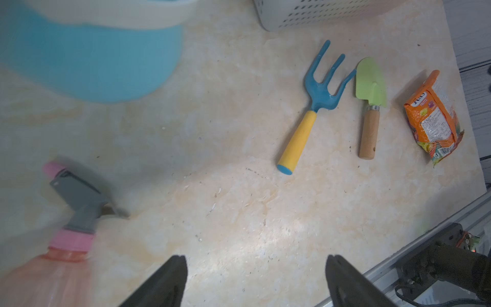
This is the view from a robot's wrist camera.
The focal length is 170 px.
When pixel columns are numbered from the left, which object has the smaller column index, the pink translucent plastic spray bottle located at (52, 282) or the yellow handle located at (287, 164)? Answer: The pink translucent plastic spray bottle
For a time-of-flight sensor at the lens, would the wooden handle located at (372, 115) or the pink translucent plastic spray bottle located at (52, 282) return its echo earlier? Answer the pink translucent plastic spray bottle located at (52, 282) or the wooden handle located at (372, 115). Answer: The pink translucent plastic spray bottle
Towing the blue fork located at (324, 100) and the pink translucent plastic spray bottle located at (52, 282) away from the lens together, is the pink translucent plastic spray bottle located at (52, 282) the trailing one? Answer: Yes
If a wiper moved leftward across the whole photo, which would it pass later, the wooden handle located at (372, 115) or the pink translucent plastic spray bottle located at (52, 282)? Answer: The pink translucent plastic spray bottle
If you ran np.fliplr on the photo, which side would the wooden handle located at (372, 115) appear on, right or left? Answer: Left
